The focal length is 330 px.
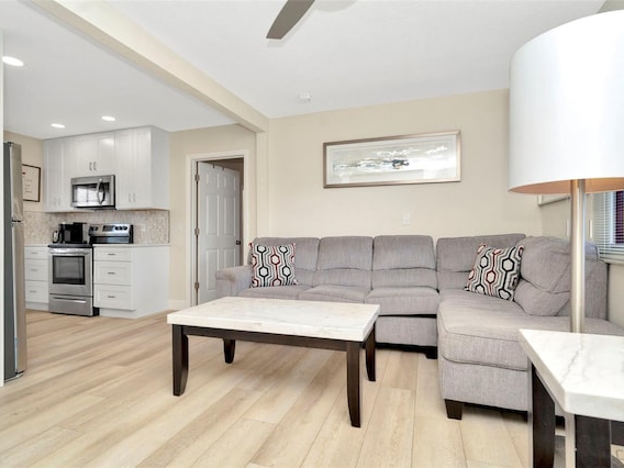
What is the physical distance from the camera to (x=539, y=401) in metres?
0.83

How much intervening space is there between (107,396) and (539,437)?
2.14 metres

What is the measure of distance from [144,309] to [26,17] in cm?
303

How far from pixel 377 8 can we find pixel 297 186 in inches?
84.0

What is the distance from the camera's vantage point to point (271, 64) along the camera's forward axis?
274 centimetres

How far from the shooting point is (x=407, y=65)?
277 cm

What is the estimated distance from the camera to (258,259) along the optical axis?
3.39 metres

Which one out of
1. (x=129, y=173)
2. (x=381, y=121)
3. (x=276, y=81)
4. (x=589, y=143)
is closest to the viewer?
(x=589, y=143)

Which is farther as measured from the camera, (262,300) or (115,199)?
(115,199)

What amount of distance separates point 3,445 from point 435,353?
2.56 metres

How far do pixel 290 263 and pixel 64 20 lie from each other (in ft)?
8.00

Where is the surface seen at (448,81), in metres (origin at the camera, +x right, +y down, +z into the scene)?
(1.26, -1.40, 3.06)

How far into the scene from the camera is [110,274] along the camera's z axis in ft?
13.2

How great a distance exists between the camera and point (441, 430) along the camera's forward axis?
5.24ft

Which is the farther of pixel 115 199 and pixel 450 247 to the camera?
pixel 115 199

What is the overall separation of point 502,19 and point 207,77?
2.30 metres

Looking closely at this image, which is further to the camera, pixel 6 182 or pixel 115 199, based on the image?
pixel 115 199

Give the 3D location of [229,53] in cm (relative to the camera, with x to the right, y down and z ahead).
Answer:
(-64, -140, 258)

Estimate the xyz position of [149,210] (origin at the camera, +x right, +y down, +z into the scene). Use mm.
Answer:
(-2224, -324, 4578)

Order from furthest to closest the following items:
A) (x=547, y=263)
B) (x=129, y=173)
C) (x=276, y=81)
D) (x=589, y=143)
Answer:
(x=129, y=173), (x=276, y=81), (x=547, y=263), (x=589, y=143)

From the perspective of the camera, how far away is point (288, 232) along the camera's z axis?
12.9 ft

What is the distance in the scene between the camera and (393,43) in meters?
2.43

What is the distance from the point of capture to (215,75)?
2.94 metres
